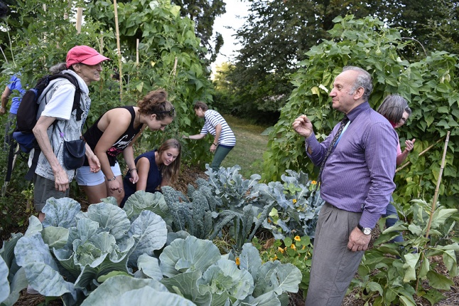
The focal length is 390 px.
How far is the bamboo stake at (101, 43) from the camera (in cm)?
408.2
